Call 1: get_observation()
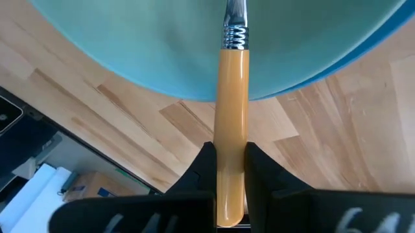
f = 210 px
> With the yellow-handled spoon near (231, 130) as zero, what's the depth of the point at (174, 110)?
It's 148 millimetres deeper.
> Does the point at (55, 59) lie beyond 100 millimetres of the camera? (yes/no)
Yes.
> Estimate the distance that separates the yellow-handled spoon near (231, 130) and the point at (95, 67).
189 millimetres or so.
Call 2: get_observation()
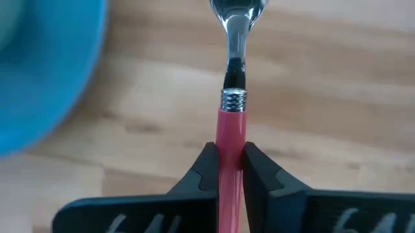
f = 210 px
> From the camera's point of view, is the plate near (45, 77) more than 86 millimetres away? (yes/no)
Yes.
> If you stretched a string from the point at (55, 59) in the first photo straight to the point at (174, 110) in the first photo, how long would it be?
They're about 137 millimetres apart.
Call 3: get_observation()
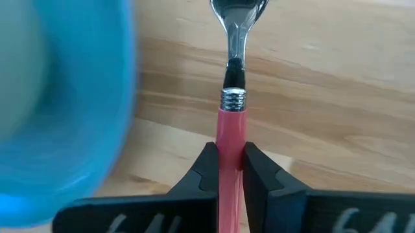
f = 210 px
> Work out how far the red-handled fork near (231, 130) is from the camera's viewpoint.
Around 97 millimetres.
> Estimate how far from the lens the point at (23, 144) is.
Approximately 161 millimetres.
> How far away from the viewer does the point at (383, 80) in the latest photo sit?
It's about 110 millimetres away.
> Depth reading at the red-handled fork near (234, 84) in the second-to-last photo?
That's 95 millimetres.
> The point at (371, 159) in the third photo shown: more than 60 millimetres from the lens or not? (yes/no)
Yes.
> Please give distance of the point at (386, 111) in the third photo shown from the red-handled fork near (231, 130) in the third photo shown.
Just about 87 millimetres.
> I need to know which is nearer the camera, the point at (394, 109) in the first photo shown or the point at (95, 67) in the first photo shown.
Going with the point at (394, 109) in the first photo shown.
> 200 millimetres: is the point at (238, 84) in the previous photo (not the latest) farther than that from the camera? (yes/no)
No.
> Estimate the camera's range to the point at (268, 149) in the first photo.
262 millimetres or so.
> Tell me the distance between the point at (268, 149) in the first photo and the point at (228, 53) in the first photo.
About 195 millimetres, straight-line.
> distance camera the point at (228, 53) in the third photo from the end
The camera is 92 millimetres from the point at (228, 53) in the third photo from the end.
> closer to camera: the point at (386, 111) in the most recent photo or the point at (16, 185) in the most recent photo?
Pretty sure it's the point at (386, 111) in the most recent photo.
